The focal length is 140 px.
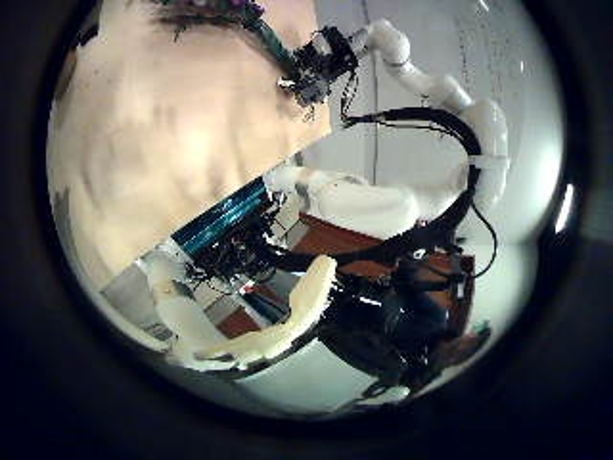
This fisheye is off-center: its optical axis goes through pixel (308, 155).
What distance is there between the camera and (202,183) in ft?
0.881

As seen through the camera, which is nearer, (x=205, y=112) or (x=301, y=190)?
(x=205, y=112)

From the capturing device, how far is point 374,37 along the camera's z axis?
277 millimetres

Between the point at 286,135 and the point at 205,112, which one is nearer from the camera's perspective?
the point at 205,112

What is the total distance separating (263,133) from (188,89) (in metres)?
0.223

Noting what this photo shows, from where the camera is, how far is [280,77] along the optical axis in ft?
1.248

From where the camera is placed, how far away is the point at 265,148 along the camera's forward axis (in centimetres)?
41.1

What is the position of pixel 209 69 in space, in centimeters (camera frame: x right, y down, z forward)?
(-21.6, -18.6, 24.8)

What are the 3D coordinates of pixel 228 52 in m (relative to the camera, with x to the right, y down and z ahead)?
(-0.191, -0.245, 0.272)

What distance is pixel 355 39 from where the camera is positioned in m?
0.310

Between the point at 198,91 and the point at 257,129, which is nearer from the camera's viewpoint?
the point at 198,91

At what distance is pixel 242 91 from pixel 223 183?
0.230 m

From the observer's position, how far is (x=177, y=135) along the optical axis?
0.713 ft

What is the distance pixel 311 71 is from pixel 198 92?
0.950ft

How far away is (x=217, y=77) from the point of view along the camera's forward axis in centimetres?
26.6

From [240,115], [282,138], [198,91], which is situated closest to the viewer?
[198,91]

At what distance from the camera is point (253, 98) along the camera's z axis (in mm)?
357

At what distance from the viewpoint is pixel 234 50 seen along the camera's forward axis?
283 millimetres

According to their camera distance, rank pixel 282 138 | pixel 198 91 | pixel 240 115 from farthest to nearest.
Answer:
1. pixel 282 138
2. pixel 240 115
3. pixel 198 91

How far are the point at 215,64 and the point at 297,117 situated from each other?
1.051 feet

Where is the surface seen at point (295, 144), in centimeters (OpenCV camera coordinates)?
(-4.7, -3.8, 52.8)

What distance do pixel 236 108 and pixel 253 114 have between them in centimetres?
5.3

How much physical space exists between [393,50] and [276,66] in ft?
1.085
